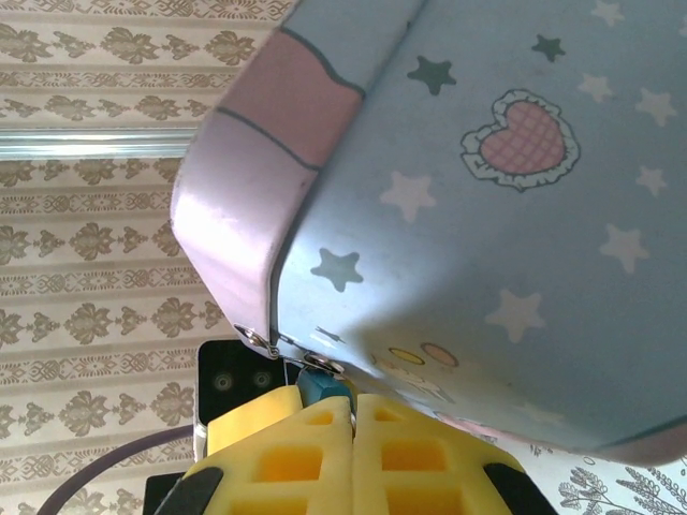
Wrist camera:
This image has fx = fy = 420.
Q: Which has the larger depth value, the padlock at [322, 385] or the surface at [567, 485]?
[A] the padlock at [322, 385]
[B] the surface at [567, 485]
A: B
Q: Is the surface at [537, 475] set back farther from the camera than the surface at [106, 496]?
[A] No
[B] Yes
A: A
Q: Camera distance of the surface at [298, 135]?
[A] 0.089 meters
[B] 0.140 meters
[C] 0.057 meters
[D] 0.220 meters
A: C
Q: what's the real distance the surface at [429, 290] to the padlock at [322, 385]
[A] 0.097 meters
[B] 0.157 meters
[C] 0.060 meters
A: C
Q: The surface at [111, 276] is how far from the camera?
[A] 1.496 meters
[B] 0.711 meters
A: B
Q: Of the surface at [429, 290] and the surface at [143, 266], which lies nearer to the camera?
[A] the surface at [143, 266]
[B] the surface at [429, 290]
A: B
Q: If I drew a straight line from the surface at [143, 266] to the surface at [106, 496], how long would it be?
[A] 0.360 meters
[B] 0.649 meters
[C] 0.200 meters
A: A
